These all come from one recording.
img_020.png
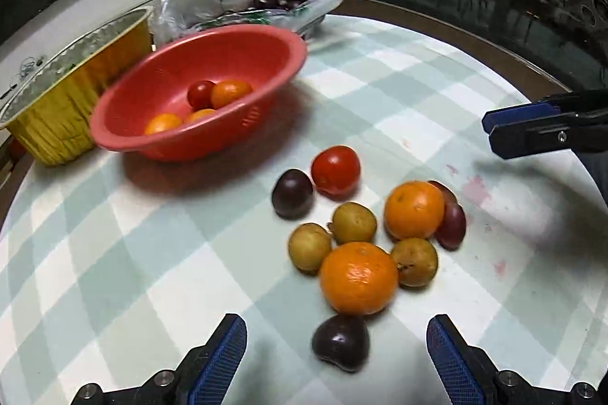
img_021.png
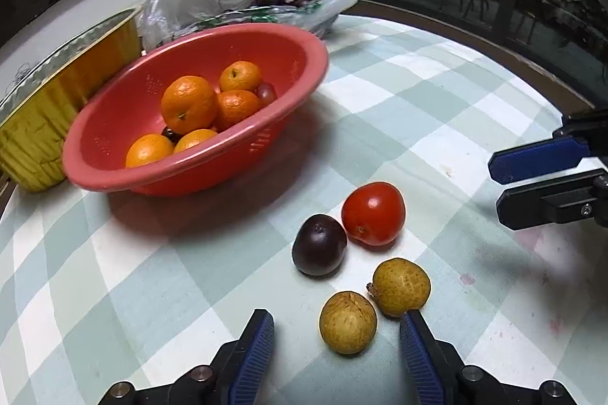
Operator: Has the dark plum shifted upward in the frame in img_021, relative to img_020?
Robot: yes
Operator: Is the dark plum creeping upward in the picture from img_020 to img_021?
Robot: yes
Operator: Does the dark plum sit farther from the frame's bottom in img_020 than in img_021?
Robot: no
